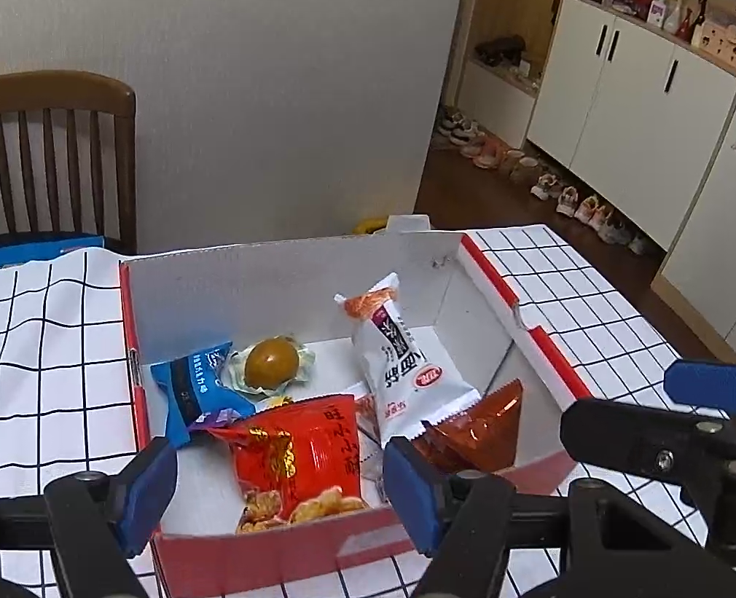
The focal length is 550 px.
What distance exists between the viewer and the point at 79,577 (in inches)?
2.30

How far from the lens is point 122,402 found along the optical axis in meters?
0.378

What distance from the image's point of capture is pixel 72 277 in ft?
1.456

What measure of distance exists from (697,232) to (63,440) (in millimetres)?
2188

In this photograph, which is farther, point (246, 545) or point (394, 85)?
point (394, 85)

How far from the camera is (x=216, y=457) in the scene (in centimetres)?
35.9

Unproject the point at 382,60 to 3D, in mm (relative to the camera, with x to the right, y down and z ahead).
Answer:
(48, -553, 1188)

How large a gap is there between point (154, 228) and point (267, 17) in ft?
1.798

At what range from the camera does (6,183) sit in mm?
928

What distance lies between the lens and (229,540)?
22.1 centimetres

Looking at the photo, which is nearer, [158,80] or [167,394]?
[167,394]

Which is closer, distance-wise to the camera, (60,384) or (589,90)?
(60,384)

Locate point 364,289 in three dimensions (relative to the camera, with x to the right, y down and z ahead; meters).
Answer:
(-0.003, -0.008, 0.449)

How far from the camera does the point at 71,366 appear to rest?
391mm

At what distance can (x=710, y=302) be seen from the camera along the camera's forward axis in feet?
6.069

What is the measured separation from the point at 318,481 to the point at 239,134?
3.282 feet

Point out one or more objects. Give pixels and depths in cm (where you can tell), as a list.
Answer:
- white packet (404, 372): 36.1 cm
- blue package (10, 263)
- wooden chair (32, 161): 93.4 cm
- wrapped brown egg (272, 361): 40.7 cm
- orange-brown packet (484, 430): 33.2 cm
- red packet (302, 452): 31.3 cm

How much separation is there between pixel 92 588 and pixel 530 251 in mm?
656
